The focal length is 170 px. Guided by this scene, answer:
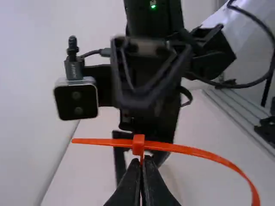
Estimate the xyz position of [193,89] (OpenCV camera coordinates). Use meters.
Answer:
(0.297, -0.084, 0.960)

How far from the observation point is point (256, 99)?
0.849 meters

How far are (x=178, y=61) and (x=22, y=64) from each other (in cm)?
60.2

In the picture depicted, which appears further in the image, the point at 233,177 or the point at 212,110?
the point at 212,110

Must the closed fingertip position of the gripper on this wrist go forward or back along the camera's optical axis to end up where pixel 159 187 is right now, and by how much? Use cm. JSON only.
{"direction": "back", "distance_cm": 3.4}

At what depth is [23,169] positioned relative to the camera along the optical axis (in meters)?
0.462

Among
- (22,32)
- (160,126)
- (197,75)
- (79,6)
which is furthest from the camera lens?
(79,6)

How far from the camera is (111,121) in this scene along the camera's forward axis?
2.700 feet

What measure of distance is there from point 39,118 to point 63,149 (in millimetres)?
177

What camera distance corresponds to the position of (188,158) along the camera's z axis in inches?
20.79

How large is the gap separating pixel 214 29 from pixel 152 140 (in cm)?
17.6

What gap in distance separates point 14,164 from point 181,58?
0.519 m

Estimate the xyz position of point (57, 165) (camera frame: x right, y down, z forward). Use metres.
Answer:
(-0.308, 0.224, 0.611)

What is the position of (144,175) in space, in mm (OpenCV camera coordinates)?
(2, 30, 70)

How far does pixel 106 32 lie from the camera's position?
2.616ft

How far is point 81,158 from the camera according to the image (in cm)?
62.3

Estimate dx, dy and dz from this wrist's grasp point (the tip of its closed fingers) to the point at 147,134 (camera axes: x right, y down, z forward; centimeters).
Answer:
(0.7, -0.1, 9.0)

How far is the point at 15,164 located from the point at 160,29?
1.626 ft

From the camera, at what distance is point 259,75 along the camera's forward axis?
0.918m

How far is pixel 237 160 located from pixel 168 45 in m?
0.486

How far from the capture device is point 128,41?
0.450 ft

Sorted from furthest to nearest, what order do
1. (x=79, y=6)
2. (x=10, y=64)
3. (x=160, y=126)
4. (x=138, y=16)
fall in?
(x=79, y=6)
(x=10, y=64)
(x=138, y=16)
(x=160, y=126)

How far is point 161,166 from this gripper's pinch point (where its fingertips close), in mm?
438

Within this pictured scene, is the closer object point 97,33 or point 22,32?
point 22,32

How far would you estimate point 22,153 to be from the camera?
1.539ft

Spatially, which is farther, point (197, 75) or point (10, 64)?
point (10, 64)

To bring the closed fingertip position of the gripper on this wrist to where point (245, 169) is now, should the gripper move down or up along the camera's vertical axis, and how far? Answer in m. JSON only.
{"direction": "down", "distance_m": 0.144}
